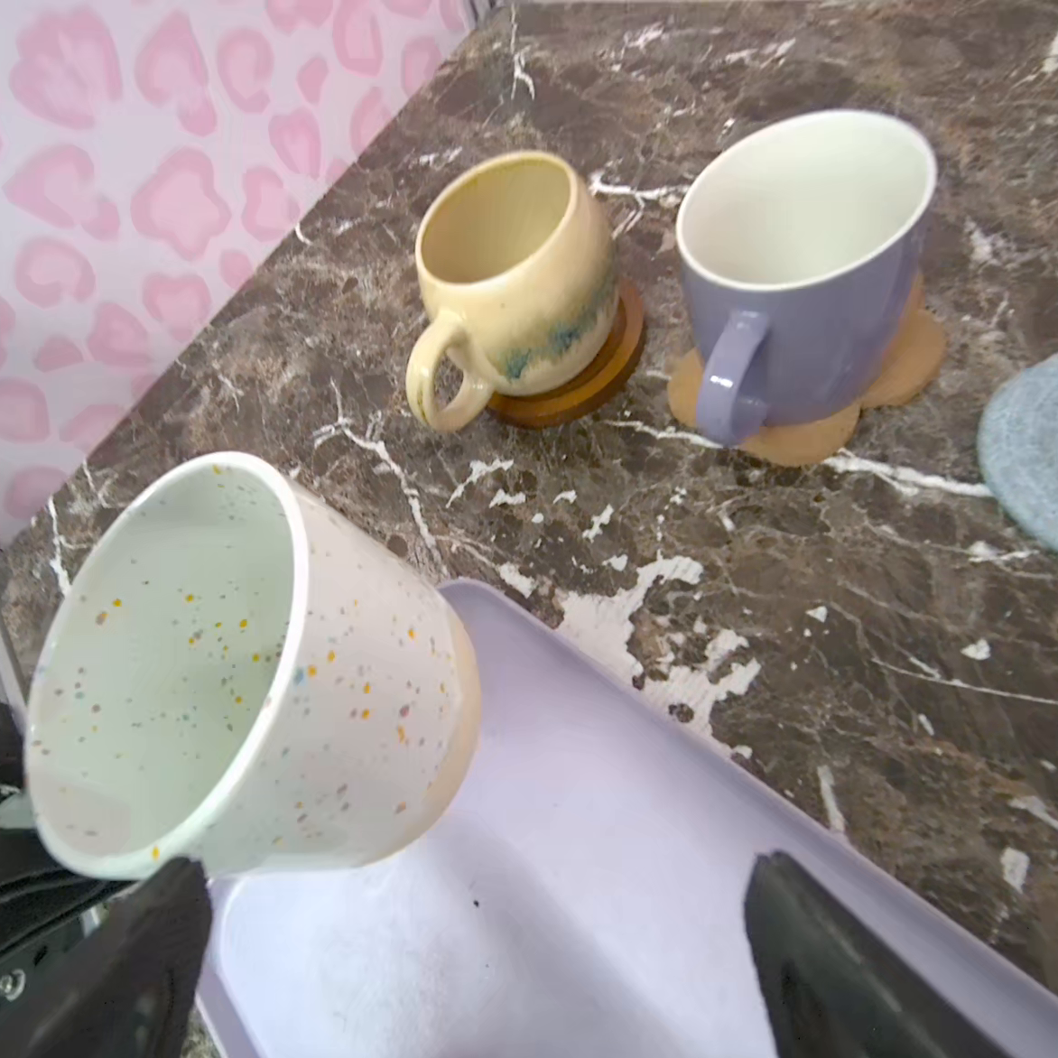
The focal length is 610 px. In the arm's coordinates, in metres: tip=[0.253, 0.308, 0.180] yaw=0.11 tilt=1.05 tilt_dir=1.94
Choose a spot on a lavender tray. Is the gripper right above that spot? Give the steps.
Lavender tray: at (596, 845)
Going straight down, the gripper lands at: (648, 906)
Error right in the image: about -0.017 m
Error up in the image: about 0.020 m
Image right, in the arm's axes = (cos(yaw), sin(yaw)) = (cos(0.11), sin(0.11)) = (0.994, 0.110)
Image up, in the arm's axes = (-sin(yaw), cos(yaw)) = (-0.110, 0.994)
Move = error right * image right + error up * image up = -0.017 * (0.994, 0.110) + 0.020 * (-0.110, 0.994) = (-0.019, 0.018) m
Target = tip + move = (0.253, 0.308) + (-0.019, 0.018) = (0.234, 0.326) m
Length of the move = sqrt((-0.019)^2 + 0.018^2) = 0.026 m
Lined up (within 0.02 m)? 0.026 >= 0.02, so no
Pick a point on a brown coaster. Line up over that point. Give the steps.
Brown coaster: at (587, 385)
Going straight down, the gripper lands at: (648, 906)
Error right in the image: about 0.004 m
Error up in the image: about 0.237 m
Image right, in the arm's axes = (cos(yaw), sin(yaw)) = (cos(0.11), sin(0.11)) = (0.994, 0.110)
Image up, in the arm's axes = (-sin(yaw), cos(yaw)) = (-0.110, 0.994)
Move = error right * image right + error up * image up = 0.004 * (0.994, 0.110) + 0.237 * (-0.110, 0.994) = (-0.022, 0.236) m
Target = tip + move = (0.253, 0.308) + (-0.022, 0.236) = (0.231, 0.544) m
Length of the move = sqrt((-0.022)^2 + 0.236^2) = 0.237 m
Already lined up (within 0.02 m)? 0.237 >= 0.02, so no
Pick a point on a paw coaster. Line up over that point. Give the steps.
Paw coaster: at (803, 436)
Going straight down, the gripper lands at: (648, 906)
Error right in the image: about 0.098 m
Error up in the image: about 0.176 m
Image right, in the arm's axes = (cos(yaw), sin(yaw)) = (cos(0.11), sin(0.11)) = (0.994, 0.110)
Image up, in the arm's axes = (-sin(yaw), cos(yaw)) = (-0.110, 0.994)
Move = error right * image right + error up * image up = 0.098 * (0.994, 0.110) + 0.176 * (-0.110, 0.994) = (0.078, 0.186) m
Target = tip + move = (0.253, 0.308) + (0.078, 0.186) = (0.331, 0.494) m
Length of the move = sqrt(0.078^2 + 0.186^2) = 0.202 m
Already lined up (within 0.02 m)? 0.202 >= 0.02, so no
